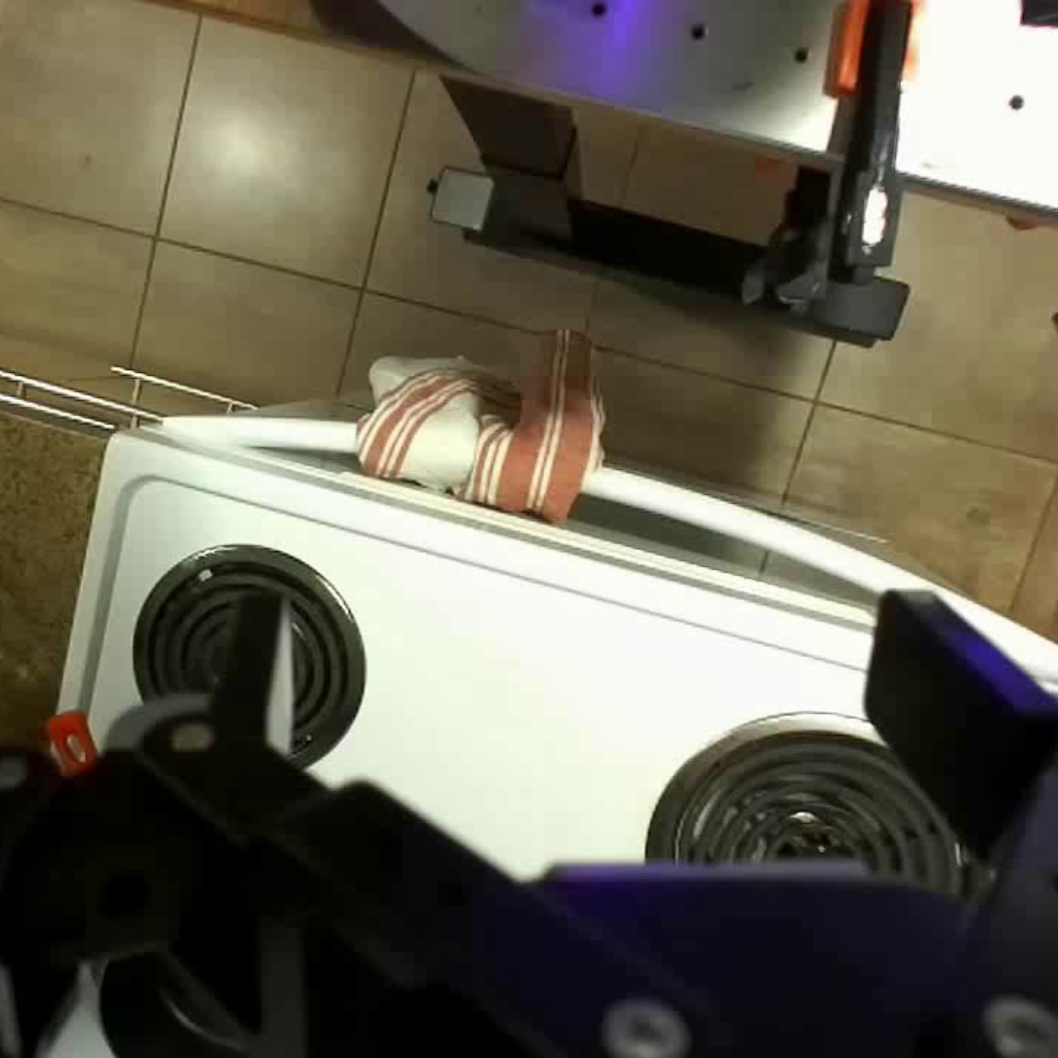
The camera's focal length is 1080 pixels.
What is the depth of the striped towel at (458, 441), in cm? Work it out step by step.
Real size ≈ 20.1 cm
Opposite edges: (359, 457), (603, 419)
Apparent size = √((603 − 359)² + (457 − 419)²) = 247 px
Depth = focal length × real size ÷ apparent size = 1080 × 20.1 ÷ 247 = 87.9 cm
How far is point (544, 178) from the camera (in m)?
1.009
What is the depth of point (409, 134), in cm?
161.3
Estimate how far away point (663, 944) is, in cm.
8.8
